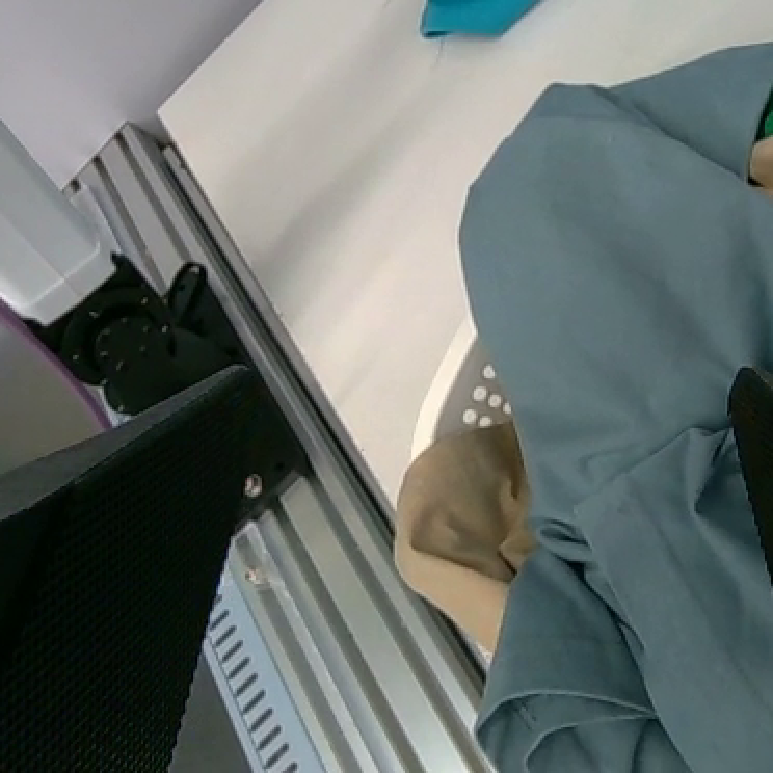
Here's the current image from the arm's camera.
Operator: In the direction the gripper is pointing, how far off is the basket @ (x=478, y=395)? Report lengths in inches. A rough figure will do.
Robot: The basket @ (x=478, y=395) is 5 in ahead.
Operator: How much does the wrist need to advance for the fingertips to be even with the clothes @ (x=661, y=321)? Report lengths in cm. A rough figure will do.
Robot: 10 cm.
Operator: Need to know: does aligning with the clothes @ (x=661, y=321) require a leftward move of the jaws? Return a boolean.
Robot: false
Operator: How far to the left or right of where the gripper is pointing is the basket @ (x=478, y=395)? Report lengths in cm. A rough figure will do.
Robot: 1 cm left or so.
